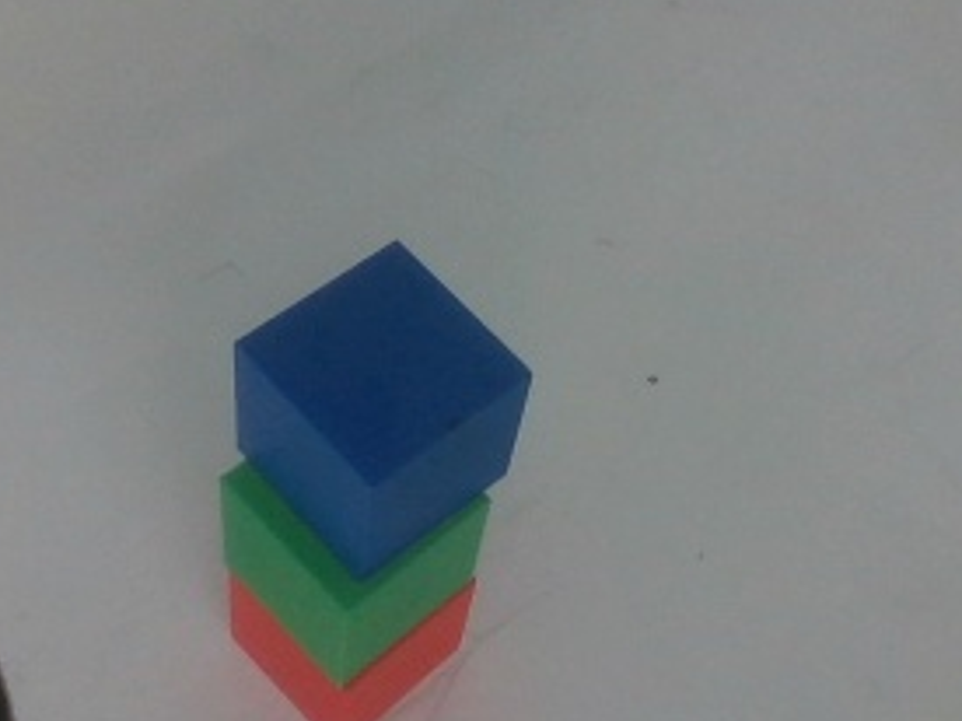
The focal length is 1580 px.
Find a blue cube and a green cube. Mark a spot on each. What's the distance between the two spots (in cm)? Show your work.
Blue cube: pixel (379, 379), depth ≈ 36.5 cm
Green cube: pixel (341, 614), depth ≈ 39.3 cm
Offset in the image plane ≈ 6.0 cm
Depth offset = 39.3 − 36.5 = 2.8 cm
Total distance = √(offset in the image plane² + depth offset²) = √(6.0² + 2.8²) = 6.6 cm
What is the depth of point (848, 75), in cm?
65.2
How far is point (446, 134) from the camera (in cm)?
62.2
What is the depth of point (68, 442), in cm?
53.1
